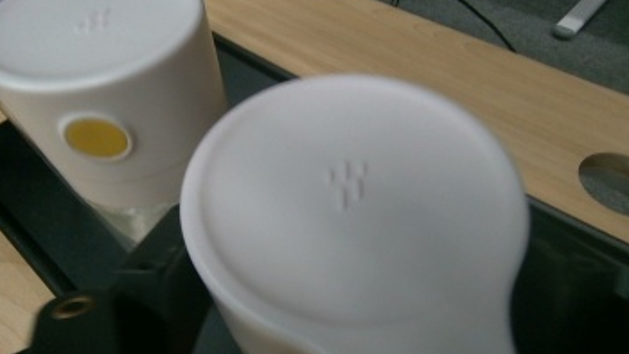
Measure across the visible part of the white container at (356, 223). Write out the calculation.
True span ~ 6.0 cm
Opposite edges: (186, 240), (527, 240)
Span in pixels = 527 - 186 = 341 px
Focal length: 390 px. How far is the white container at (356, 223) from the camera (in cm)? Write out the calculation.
Depth = focal length * true span / span in pixels = 390 * 6.0 / 341 = 6.9 cm
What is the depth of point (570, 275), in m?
0.067
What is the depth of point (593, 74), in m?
1.224
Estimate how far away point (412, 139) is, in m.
0.081
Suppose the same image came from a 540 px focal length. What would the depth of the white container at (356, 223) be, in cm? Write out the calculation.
Depth = focal length * true span / span in pixels = 540 * 6.0 / 341 = 9.5 cm
